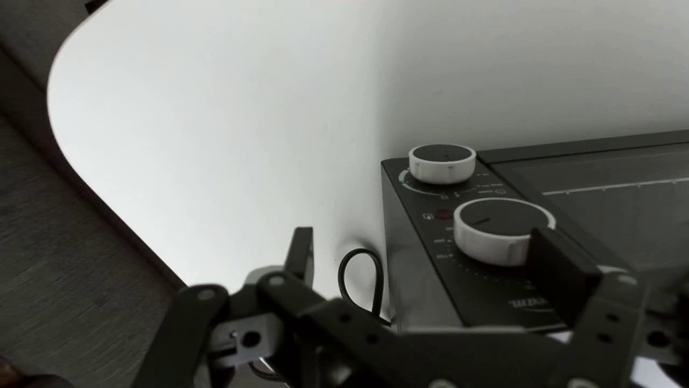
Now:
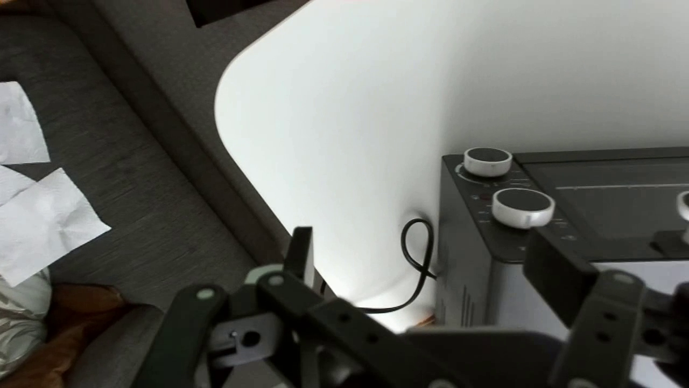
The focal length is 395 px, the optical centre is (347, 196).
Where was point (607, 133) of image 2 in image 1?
[591, 119]
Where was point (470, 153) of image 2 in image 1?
[417, 152]
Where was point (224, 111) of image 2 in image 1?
[64, 116]
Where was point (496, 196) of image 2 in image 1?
[459, 213]
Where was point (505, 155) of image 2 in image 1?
[465, 152]
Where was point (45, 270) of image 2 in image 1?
out of view
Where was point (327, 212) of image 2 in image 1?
[235, 249]
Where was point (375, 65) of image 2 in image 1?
[278, 39]
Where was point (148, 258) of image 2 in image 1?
[41, 319]
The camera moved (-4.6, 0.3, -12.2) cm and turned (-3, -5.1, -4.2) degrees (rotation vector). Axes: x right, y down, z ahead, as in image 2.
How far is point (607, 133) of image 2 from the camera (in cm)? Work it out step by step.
Same point in image 1: (591, 119)
Lens distortion: small
Without the rotation = (591, 119) rotated by (3, 5.1, 4.2) degrees = (652, 113)
Shift in x = 652 − 607 = 45 px
Pixels from centre = 652 − 347 = 305 px
Depth = (focal length × move right − pixels from centre × move ahead) / shift = (395 × (-4.6) − 305 × (-12.2)) / 45 = (-1817 − (-3721)) / 45 = 1904 / 45 = 42.3 cm
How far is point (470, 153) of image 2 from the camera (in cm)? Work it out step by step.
Same point in image 1: (417, 152)
Lens distortion: small
Without the rotation = (417, 152) rotated by (3, 5.1, 4.2) degrees = (458, 137)
Shift in y = 137 − 153 = -16 px
Pixels from centre = 137 − 196 = -59 px
Depth = (focal length × move down − pixels from centre × move ahead) / shift = (395 × 0.3 − (-59) × (-12.2)) / (-16) = (118.5 − 719.8) / (-16) = -601.3 / (-16) = 37.6 cm
